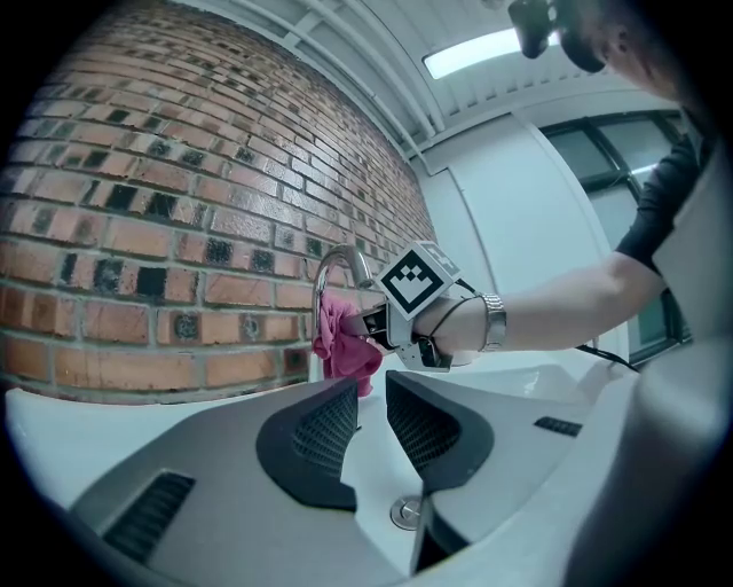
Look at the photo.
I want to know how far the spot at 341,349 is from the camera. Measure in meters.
~0.261m.

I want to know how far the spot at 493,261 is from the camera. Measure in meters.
~1.221m.

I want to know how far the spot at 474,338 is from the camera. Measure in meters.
~0.172m.

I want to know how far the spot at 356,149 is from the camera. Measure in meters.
~0.699m.

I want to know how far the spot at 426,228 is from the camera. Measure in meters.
~1.329m.

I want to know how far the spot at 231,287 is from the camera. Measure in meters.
~0.240m.

